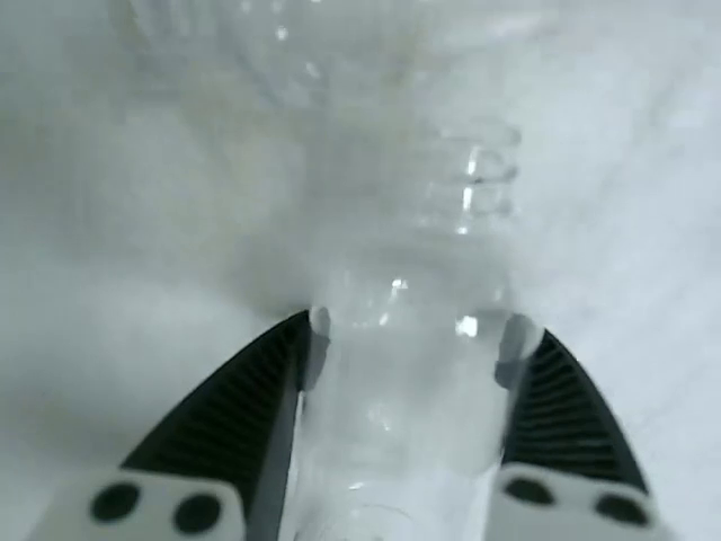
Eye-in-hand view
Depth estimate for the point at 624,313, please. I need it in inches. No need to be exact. about 5 inches
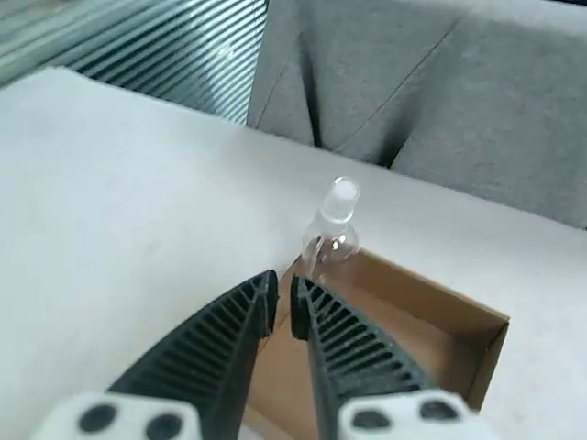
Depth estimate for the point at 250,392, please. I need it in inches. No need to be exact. about 12 inches
